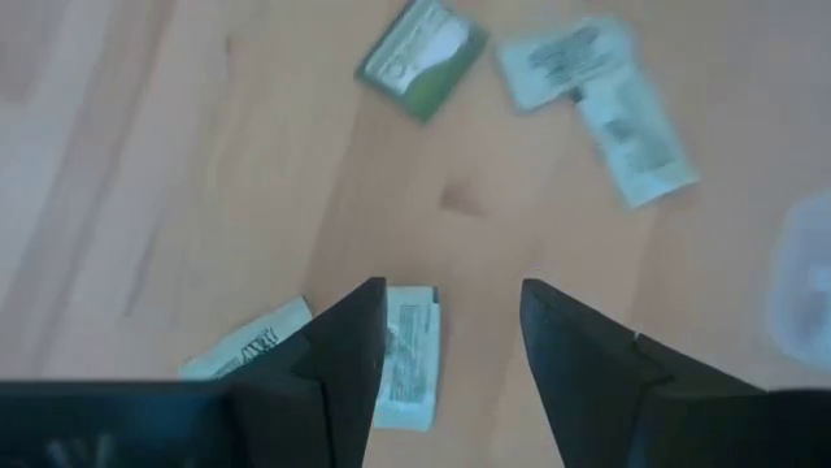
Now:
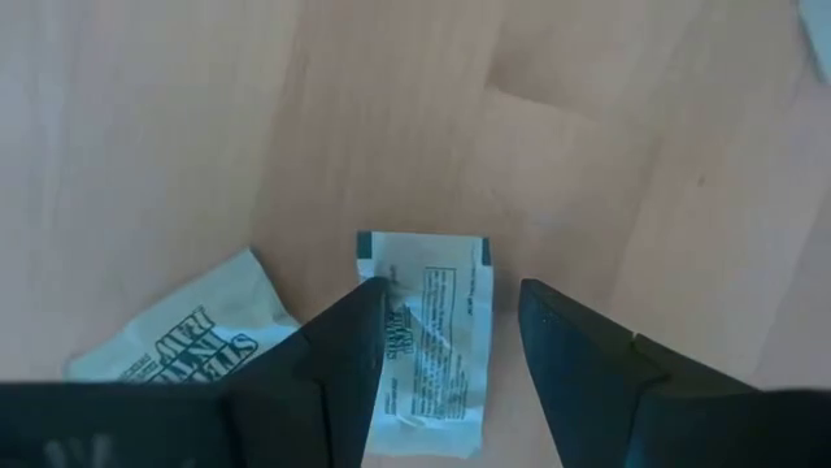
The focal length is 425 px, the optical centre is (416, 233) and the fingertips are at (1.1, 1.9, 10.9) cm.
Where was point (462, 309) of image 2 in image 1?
[422, 330]
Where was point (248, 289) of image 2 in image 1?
[299, 319]
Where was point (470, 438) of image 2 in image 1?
[426, 418]
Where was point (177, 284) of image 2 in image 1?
[257, 315]
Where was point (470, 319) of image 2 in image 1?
[427, 336]
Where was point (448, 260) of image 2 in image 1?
[413, 301]
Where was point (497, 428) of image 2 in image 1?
[444, 410]
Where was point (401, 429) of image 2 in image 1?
[383, 410]
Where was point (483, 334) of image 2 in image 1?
[434, 346]
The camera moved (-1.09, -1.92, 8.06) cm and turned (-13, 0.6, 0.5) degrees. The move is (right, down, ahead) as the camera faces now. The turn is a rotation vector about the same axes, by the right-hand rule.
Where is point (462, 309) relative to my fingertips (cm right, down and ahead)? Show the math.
Same point in image 1: (422, 330)
Lens distortion: small
Without the rotation = (422, 330) rotated by (13, -0.6, -0.5) degrees = (418, 232)
Shift in y = 232 − 309 = -77 px
Pixels from centre = 232 − 233 = -1 px
Depth = (focal length × move down − pixels from centre × move ahead) ÷ shift = (425 × (-1.92) − (-1) × 8.06) ÷ (-77) = (-816 − (-8.06)) ÷ (-77) = -807.94 ÷ (-77) = 10.5 cm
Right of the camera = (x − centre x) × depth ÷ focal length = (462 − 416) × 10.5 ÷ 425 = 1.1 cm
Down from the camera = (y − centre y) × depth ÷ focal length = (309 − 233) × 10.5 ÷ 425 = 1.9 cm
From the fingertips = (right, down, depth) − fingertips = (1.1, 1.9, 10.5) − (1.1, 1.9, 10.9) = (0.0, 0.0, -0.4) cm
Between the fingers? yes
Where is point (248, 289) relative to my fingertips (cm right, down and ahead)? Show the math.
Same point in image 1: (299, 319)
Lens distortion: small
Without the rotation = (299, 319) rotated by (13, -0.6, -0.5) degrees = (297, 223)
Shift in y = 223 − 289 = -66 px
Pixels from centre = 223 − 233 = -10 px
Depth = (focal length × move down − pixels from centre × move ahead) ÷ shift = (425 × (-1.92) − (-10) × 8.06) ÷ (-66) = (-816 − (-80.6)) ÷ (-66) = -735.4 ÷ (-66) = 11.1 cm
Right of the camera = (x − centre x) × depth ÷ focal length = (248 − 416) × 11.1 ÷ 425 = -4.4 cm
Down from the camera = (y − centre y) × depth ÷ focal length = (289 − 233) × 11.1 ÷ 425 = 1.5 cm
From the fingertips = (right, down, depth) − fingertips = (-4.4, 1.5, 11.1) − (1.1, 1.9, 10.9) = (-5.5, -0.4, 0.2) cm
Between the fingers? no
